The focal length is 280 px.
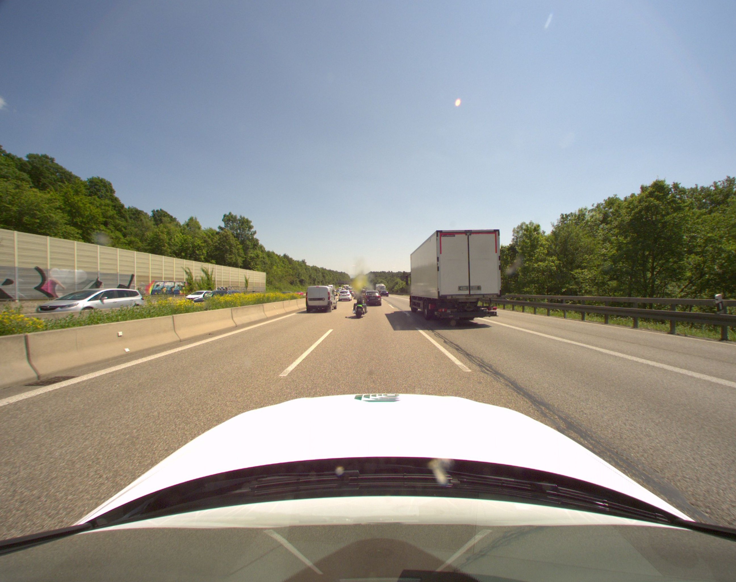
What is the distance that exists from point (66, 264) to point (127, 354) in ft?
86.5

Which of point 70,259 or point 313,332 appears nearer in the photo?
point 313,332

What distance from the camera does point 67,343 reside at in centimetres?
556

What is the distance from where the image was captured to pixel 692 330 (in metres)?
9.51

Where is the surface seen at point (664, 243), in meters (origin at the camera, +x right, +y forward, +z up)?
(18.39, 17.39, 2.82)

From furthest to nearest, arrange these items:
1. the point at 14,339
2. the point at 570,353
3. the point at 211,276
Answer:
the point at 211,276
the point at 570,353
the point at 14,339

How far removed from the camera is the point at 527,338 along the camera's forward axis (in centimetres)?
845

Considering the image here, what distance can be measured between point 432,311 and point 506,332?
12.8 feet

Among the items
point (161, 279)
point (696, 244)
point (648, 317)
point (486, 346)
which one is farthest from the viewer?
point (161, 279)

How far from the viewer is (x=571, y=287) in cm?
2494

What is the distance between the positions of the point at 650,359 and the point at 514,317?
357 inches

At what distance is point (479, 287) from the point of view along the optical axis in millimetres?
10805

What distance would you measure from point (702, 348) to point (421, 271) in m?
9.94

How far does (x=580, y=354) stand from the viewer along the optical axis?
20.5ft

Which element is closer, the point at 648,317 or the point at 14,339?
the point at 14,339

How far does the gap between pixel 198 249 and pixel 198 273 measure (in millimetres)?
14706

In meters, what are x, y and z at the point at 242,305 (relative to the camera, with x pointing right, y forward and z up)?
(-6.43, 13.49, -0.77)

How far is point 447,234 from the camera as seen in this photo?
1083 cm

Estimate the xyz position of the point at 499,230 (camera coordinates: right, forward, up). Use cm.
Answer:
(498, 1082, 230)

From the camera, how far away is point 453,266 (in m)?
10.8

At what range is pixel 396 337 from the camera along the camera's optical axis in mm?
8882

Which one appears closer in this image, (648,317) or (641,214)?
(648,317)

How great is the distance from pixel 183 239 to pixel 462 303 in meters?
56.9
